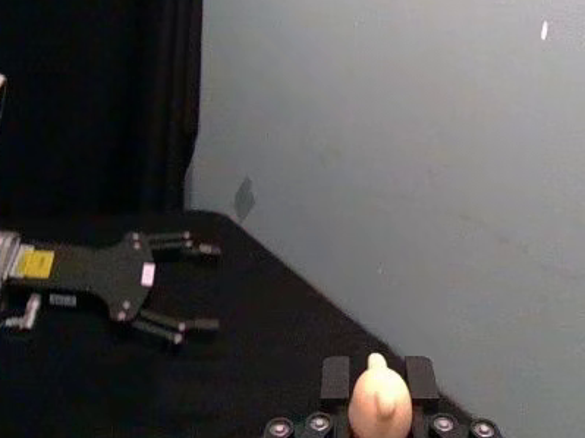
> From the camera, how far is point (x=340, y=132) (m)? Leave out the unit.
0.700
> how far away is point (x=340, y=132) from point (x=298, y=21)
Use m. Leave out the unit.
0.177
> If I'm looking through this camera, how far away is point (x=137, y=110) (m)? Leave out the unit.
1.044
